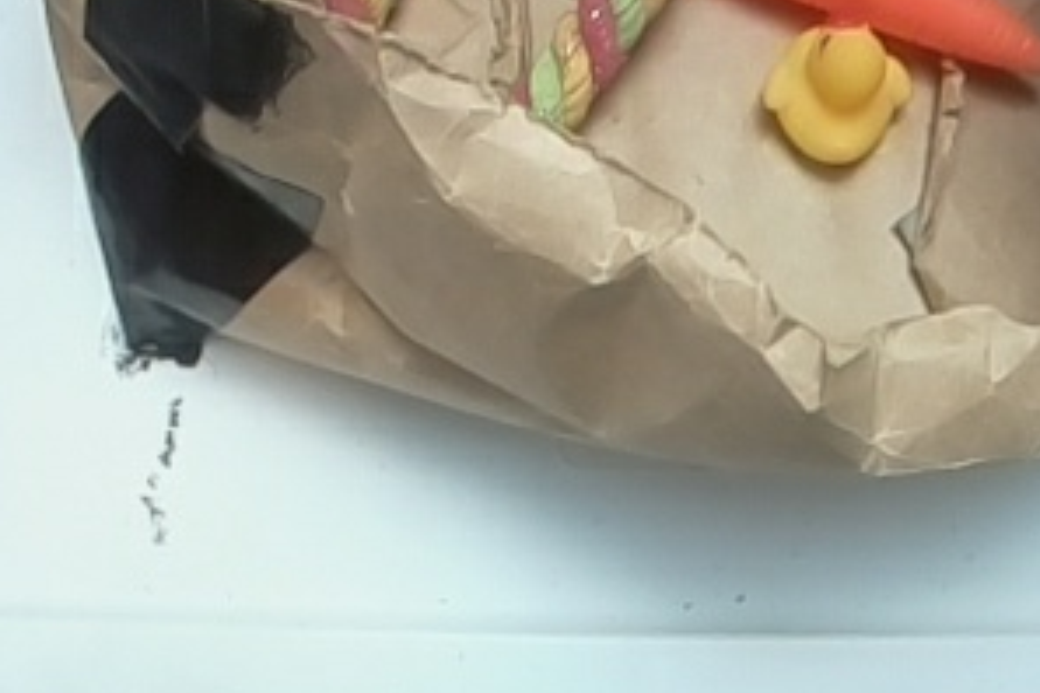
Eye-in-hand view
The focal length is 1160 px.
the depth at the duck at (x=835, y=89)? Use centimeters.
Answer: 26.3 cm
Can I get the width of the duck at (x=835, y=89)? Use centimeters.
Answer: 3.1 cm
